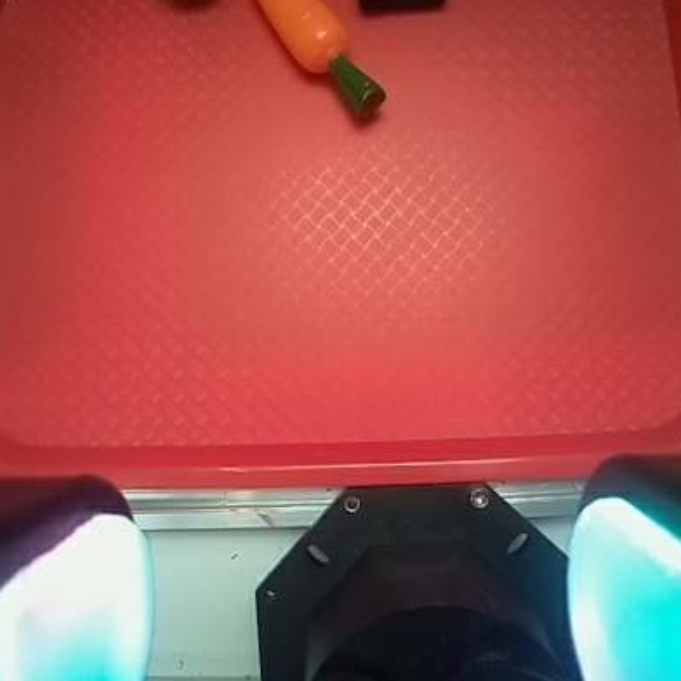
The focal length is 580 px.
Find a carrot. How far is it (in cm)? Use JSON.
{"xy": [317, 37], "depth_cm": 29.5}
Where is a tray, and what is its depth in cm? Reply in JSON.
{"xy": [212, 280], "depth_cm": 30.2}
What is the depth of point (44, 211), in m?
0.308
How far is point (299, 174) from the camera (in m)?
0.307
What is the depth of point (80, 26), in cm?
31.9
